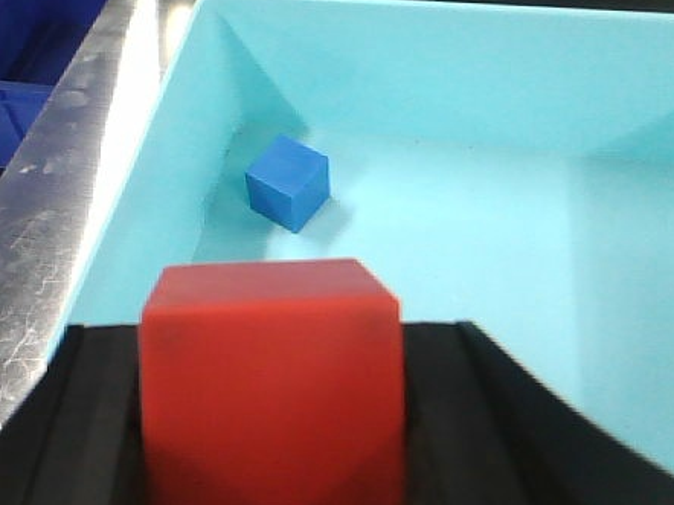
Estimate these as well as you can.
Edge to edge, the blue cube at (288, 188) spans 5 cm.
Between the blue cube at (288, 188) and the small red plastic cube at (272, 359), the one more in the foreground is the small red plastic cube.
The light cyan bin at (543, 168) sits 44 cm from the camera.
